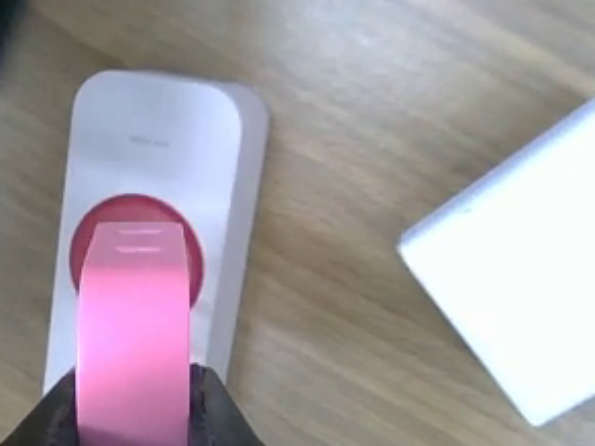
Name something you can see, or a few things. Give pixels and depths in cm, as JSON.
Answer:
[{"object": "pink plug", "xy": [135, 320], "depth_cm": 11.6}, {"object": "white adapter", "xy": [583, 255], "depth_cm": 18.6}]

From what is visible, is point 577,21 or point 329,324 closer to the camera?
point 577,21

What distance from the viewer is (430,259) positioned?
19.2 centimetres

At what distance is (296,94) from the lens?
222 mm

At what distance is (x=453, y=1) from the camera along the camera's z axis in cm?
21.3

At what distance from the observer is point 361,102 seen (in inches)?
8.65

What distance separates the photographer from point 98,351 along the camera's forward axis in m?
0.115

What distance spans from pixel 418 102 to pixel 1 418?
164mm

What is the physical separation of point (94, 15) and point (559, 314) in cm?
14.6

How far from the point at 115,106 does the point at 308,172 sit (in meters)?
0.056

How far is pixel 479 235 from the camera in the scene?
18.9 cm

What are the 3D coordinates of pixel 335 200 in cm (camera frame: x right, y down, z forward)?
(0.9, -0.6, 22.4)

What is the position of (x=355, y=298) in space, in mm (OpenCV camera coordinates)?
(15, 21, 227)

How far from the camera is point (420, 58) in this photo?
0.709 ft

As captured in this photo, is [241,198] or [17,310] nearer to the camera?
[241,198]

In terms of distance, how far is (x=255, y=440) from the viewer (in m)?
0.106

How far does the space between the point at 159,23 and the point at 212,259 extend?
7.1 cm
